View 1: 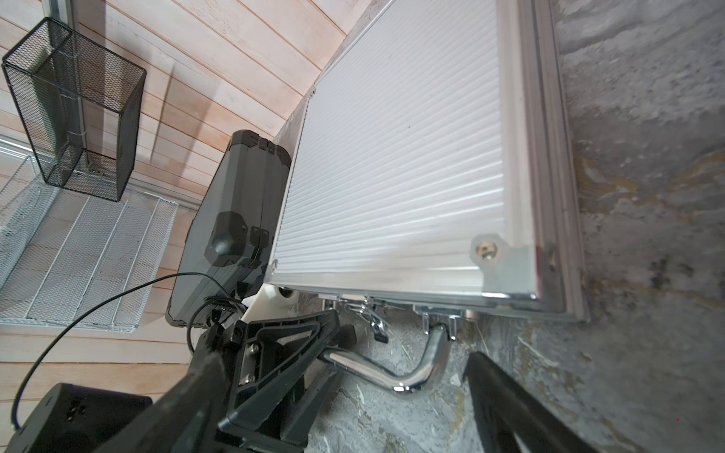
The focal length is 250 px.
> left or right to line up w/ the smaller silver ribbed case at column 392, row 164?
right
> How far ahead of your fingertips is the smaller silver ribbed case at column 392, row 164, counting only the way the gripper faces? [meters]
approx. 0.076m
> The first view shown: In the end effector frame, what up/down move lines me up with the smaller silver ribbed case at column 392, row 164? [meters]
up by 0.053m
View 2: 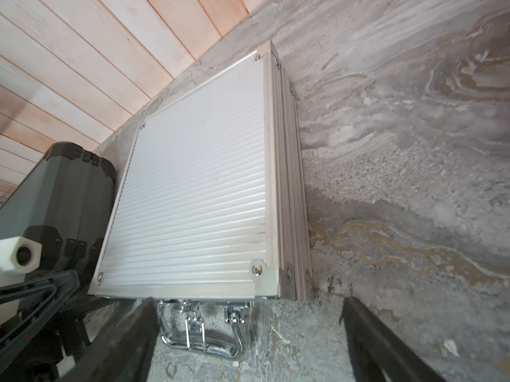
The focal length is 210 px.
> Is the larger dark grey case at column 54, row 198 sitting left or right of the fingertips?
left
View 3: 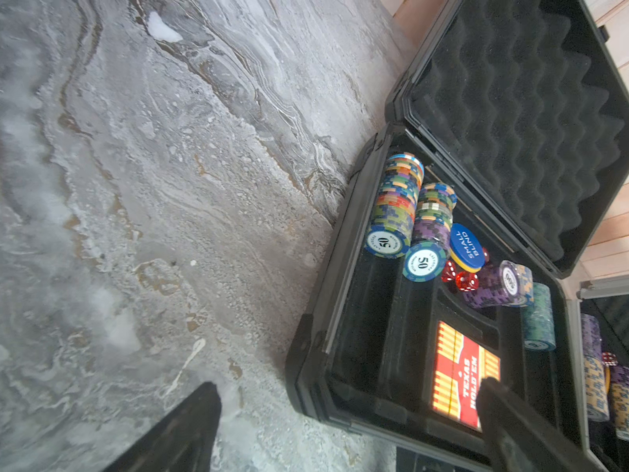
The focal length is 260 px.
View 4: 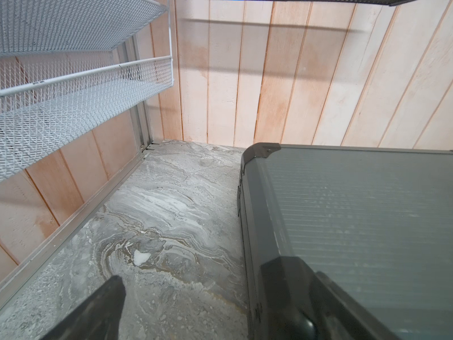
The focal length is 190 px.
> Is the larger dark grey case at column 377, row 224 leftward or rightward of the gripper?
right
